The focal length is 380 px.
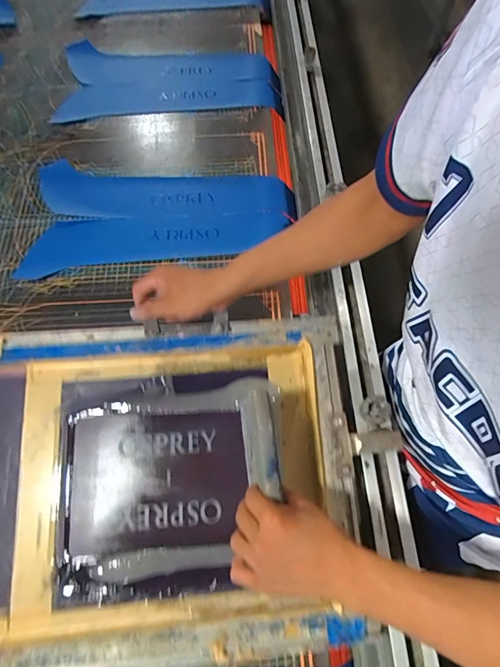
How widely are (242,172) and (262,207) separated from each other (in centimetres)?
9.3

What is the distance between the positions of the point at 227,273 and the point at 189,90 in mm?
555

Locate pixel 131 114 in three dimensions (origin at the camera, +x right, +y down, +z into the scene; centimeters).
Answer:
(-24.2, -44.7, 79.2)

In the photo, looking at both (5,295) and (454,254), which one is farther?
(5,295)

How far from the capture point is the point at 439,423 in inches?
15.35

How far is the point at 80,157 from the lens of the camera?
75.7cm

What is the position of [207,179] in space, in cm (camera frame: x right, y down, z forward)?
(-7.9, -28.9, 72.6)

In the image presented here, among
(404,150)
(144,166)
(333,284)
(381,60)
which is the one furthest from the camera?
(381,60)

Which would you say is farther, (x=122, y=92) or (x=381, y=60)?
(x=381, y=60)

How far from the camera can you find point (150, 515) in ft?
1.507

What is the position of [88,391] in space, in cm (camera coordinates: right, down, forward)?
(-21.2, 7.6, 49.9)

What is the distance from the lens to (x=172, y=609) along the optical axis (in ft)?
1.398

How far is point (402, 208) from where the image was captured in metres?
0.403

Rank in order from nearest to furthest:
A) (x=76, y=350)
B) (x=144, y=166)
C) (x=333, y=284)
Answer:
(x=76, y=350) < (x=333, y=284) < (x=144, y=166)

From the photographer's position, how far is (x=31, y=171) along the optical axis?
29.41 inches

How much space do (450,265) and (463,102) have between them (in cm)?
11.1

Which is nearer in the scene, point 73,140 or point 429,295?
point 429,295

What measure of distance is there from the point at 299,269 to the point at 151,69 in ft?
2.169

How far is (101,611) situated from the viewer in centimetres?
42.2

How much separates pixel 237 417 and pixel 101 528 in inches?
8.24

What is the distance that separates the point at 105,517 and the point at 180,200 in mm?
532

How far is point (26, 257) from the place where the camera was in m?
0.658

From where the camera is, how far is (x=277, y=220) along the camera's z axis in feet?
2.260
